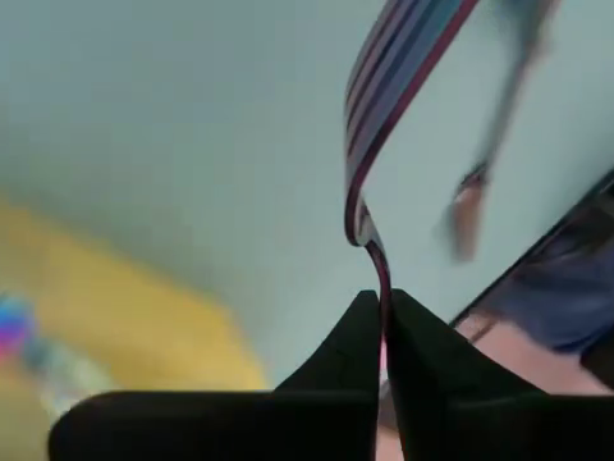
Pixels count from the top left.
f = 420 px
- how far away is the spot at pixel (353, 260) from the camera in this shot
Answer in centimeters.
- 28.5 cm
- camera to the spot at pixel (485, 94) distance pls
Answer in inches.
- 9.9 in
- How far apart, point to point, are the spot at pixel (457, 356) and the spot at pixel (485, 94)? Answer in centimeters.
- 23.0 cm
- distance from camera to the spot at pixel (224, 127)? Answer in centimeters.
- 20.6 cm
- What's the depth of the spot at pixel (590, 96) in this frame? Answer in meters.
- 0.288 m
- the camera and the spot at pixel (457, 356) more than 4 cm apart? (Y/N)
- Y
